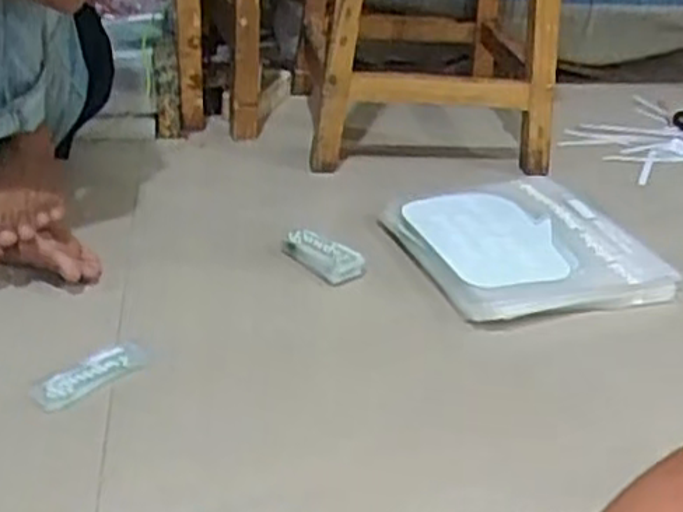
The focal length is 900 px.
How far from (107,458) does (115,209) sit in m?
0.403

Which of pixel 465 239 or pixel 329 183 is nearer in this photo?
pixel 465 239

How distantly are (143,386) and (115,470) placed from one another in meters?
0.097

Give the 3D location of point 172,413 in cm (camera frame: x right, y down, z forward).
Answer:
(-14.9, 13.9, 79.4)

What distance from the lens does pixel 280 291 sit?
0.937 metres

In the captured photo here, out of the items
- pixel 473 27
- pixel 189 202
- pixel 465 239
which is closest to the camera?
pixel 465 239

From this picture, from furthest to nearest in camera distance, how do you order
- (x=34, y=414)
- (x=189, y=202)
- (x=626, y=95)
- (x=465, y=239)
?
(x=626, y=95) > (x=189, y=202) > (x=465, y=239) > (x=34, y=414)

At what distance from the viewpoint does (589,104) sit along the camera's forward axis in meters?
1.526

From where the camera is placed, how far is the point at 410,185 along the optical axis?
116.6 centimetres

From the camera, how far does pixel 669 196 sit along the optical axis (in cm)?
123.1

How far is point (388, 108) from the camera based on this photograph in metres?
1.179

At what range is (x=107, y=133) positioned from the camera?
1.202m

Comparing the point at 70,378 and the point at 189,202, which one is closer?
the point at 70,378

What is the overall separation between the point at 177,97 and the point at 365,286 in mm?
438

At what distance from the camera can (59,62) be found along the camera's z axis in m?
0.965

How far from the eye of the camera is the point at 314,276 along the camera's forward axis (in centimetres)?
95.1

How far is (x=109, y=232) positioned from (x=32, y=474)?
37.1cm

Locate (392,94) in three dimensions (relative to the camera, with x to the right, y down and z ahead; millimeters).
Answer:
(65, -205, 1143)

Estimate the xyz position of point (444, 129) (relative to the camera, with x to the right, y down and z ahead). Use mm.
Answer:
(140, -173, 1232)

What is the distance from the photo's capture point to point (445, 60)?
147.7 centimetres

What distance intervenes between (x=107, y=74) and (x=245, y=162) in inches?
8.26

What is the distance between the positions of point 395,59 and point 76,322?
0.805 meters
